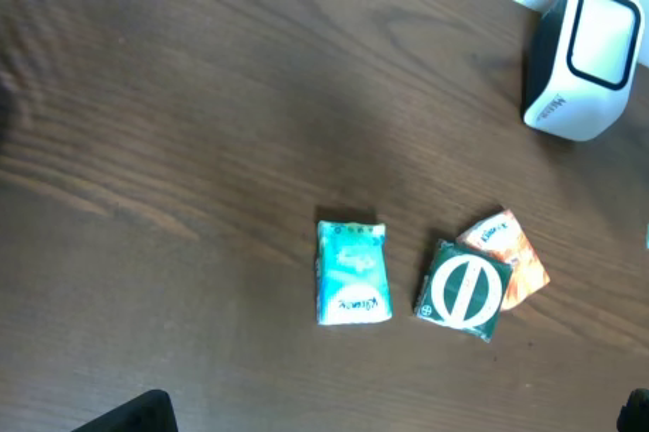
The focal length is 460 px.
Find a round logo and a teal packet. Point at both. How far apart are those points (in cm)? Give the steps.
Round logo: at (480, 268), depth ≈ 36.0 cm
Teal packet: at (354, 288), depth ≈ 33.0 cm
Difference in the image plane ≈ 9.7 cm
Depth difference = 36.0 − 33.0 = 3.0 cm
Distance = √(difference in the image plane² + depth difference²) = √(9.7² + 3.0²) = 10.2 cm
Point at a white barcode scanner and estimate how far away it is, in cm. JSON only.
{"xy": [586, 41], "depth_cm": 41.6}
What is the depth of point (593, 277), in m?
0.45
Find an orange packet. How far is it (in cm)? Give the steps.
Pixel: (495, 237)
Opposite edges: (482, 222), (528, 294)
Size in the image = √((528 − 482)² + (294 − 222)²) = 85 px
Real size ≈ 7.3 cm
Depth = focal length × real size / size in the image = 460 × 7.3 / 85 = 39.5 cm
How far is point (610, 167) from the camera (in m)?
0.49
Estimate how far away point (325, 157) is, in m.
0.38
